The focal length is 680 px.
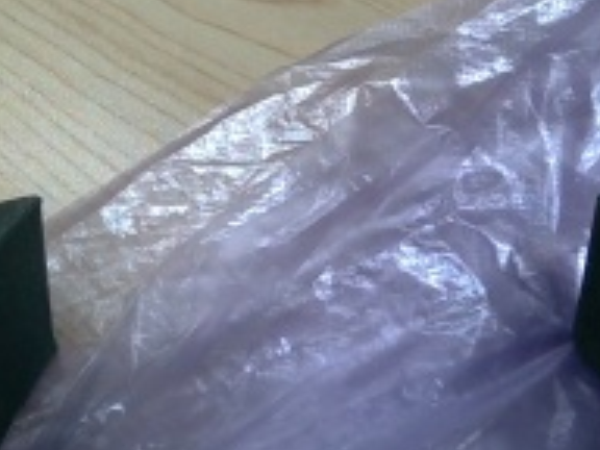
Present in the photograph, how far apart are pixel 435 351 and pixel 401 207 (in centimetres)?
2.4

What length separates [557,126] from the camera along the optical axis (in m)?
0.12

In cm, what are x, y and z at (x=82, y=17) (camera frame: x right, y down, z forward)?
(-4.2, -4.0, 12.8)

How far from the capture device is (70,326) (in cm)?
10.1

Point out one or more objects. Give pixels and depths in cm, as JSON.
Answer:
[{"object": "purple plastic bag", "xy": [473, 257], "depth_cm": 10.8}]

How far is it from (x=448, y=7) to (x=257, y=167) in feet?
0.17

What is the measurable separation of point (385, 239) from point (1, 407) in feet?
0.20

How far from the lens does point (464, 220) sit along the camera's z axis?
0.364 feet

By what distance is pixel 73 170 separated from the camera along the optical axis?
0.11m

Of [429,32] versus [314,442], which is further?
[429,32]

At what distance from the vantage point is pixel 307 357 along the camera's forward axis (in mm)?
100

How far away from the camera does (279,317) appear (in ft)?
0.34

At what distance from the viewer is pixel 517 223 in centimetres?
11.1

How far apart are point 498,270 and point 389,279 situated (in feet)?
0.06

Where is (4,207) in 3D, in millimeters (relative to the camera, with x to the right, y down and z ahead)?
(-37, -2, 83)

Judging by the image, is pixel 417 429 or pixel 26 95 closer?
pixel 417 429

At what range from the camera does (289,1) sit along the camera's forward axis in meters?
0.13

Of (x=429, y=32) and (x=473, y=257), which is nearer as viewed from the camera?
(x=473, y=257)
